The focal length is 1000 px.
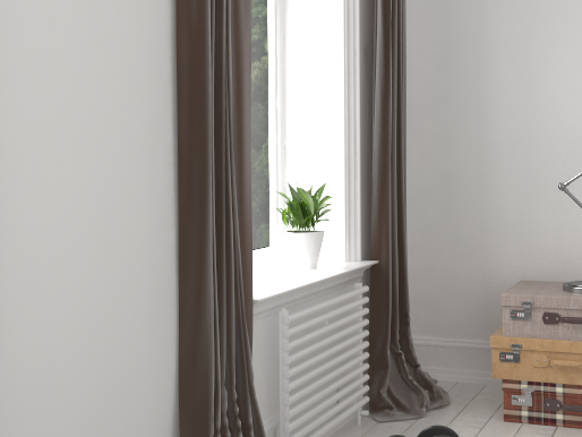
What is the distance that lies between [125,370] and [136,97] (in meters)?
0.74

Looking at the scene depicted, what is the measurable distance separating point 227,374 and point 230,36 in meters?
1.04

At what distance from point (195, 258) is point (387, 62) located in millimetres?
1910

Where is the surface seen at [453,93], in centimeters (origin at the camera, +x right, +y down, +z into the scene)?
(82, -63, 507)

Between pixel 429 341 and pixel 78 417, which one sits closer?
pixel 78 417

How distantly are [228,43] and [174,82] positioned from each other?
26 centimetres

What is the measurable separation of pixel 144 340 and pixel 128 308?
0.42 ft

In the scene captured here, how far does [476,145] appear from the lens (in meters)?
5.04

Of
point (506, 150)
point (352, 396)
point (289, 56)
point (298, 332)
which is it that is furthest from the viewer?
point (506, 150)

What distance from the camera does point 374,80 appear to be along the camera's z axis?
14.8ft

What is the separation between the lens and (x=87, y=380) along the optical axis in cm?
254

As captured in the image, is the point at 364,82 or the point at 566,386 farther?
the point at 364,82

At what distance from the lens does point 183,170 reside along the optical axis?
115 inches

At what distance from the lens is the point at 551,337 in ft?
14.0

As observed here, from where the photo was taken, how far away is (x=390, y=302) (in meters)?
4.51

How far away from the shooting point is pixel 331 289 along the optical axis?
13.6 feet

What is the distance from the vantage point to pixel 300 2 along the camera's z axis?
4.46 meters

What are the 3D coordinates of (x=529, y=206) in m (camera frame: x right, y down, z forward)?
(1.17, -0.06, 4.96)

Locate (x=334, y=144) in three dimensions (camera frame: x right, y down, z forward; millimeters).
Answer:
(193, -329, 4445)

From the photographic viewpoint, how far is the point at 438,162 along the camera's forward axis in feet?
16.8

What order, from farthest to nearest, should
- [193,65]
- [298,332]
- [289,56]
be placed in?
1. [289,56]
2. [298,332]
3. [193,65]

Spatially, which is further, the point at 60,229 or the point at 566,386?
the point at 566,386

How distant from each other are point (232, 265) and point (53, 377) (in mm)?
844
